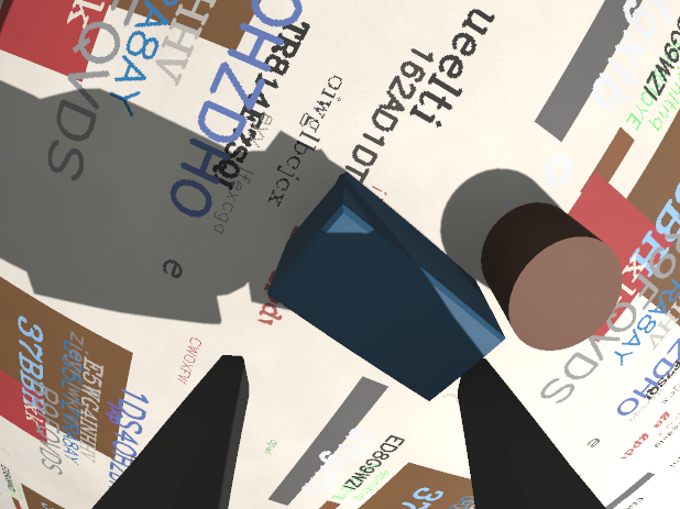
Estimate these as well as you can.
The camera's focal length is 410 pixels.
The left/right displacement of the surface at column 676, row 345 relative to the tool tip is 154 mm right.
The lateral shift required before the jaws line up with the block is 7 mm right.
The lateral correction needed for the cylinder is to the right.
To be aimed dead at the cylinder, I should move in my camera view up.
